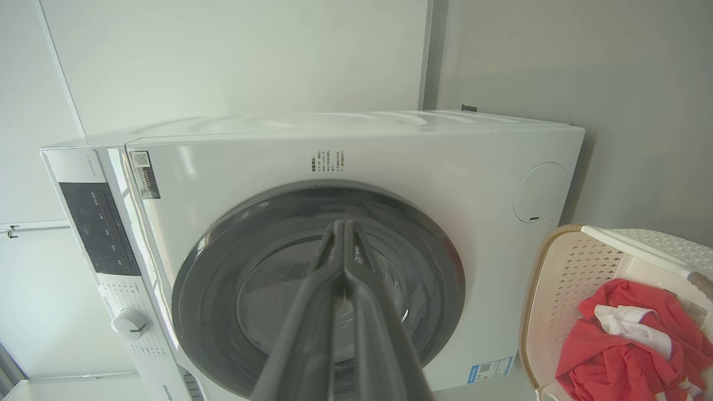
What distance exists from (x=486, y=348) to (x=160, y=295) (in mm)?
665

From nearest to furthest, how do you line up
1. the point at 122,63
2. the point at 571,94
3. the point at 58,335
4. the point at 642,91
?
the point at 642,91 → the point at 571,94 → the point at 122,63 → the point at 58,335

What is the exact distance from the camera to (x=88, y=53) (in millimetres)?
772

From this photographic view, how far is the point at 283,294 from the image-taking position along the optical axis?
51.0 cm

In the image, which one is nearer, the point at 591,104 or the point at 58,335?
the point at 591,104

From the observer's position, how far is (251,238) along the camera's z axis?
0.415 metres

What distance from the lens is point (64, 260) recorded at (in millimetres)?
972

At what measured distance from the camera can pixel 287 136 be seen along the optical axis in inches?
15.33

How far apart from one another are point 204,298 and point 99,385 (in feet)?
4.526

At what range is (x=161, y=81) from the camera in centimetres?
83.4

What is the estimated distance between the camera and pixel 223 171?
389 mm

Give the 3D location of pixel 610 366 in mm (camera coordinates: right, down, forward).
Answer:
(331, 190, 345)

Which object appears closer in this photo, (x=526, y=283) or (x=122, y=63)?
(x=526, y=283)

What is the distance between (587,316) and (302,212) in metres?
0.473

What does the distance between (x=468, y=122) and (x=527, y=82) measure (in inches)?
8.20

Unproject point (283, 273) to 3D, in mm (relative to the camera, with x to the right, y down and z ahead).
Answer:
(-131, 93, 495)

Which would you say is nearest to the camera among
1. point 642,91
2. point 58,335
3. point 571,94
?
point 642,91

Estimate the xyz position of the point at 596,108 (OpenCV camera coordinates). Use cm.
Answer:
(39.1, -18.3, 43.7)

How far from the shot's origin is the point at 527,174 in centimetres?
45.1

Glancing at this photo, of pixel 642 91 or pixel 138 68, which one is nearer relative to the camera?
pixel 642 91

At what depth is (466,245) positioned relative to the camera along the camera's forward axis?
488 mm

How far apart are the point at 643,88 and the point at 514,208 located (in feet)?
0.762

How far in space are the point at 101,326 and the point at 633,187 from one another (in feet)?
5.637
